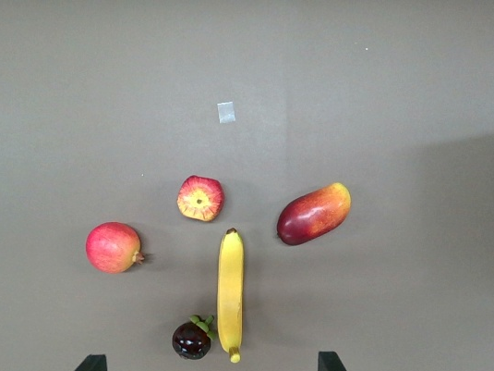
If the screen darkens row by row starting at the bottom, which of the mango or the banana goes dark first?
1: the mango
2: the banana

2

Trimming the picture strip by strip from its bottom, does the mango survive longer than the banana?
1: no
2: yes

2

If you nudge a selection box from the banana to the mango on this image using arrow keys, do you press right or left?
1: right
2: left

1

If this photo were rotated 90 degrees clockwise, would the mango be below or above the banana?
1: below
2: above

1

